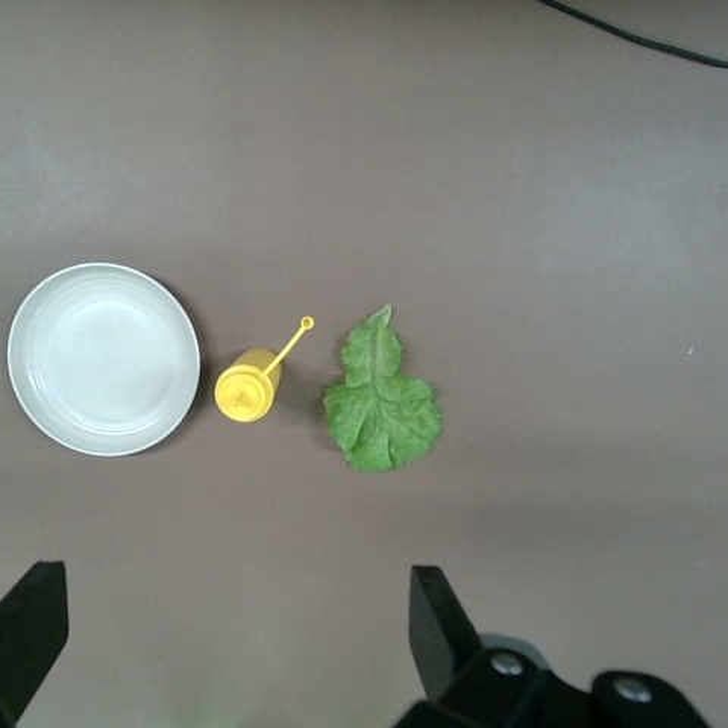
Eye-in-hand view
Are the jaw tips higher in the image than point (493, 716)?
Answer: Yes.
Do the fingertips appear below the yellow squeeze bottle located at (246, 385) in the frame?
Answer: Yes.
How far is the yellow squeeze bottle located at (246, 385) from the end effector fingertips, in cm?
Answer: Approximately 30.1 cm.
